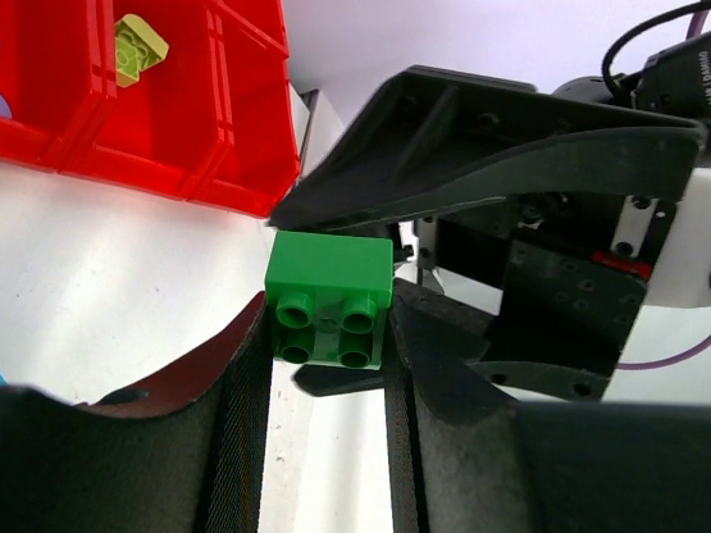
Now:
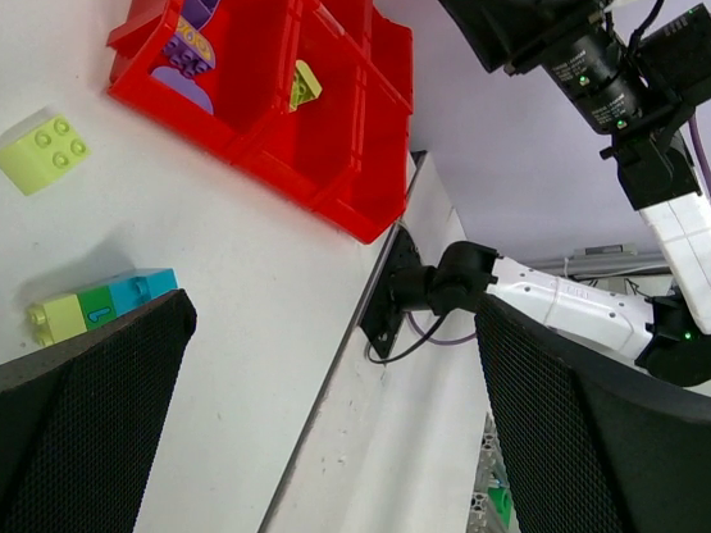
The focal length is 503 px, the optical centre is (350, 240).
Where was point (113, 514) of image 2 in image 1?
on the gripper
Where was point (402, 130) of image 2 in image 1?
[281, 77]
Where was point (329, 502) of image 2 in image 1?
[276, 505]
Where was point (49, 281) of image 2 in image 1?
out of view
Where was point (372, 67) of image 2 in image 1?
[225, 9]
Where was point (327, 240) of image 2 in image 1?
[216, 224]
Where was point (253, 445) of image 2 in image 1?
hidden
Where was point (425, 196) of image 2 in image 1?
[325, 142]
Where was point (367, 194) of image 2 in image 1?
[253, 160]
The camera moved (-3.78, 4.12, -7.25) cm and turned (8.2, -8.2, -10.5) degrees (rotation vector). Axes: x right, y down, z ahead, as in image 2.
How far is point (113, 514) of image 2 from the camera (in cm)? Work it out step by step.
In image 1: it moves with the camera, so can't triangulate
Depth by eye ~ 10.2 cm
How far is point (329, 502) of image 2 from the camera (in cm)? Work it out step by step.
In image 1: (276, 505)
Lens distortion: small
Corrected for the turn = (276, 505) rotated by (-8.2, 8.2, 10.5) degrees = (288, 585)
Shift in y = 585 - 502 = 83 px
Pixels from centre = 585 - 240 = 345 px
Depth = (focal length * move down - pixels from centre * move ahead) / shift = (503 * 4.12 - 345 * (-7.25)) / 83 = (2072.36 - (-2501.25)) / 83 = 4573.61 / 83 = 55.1 cm
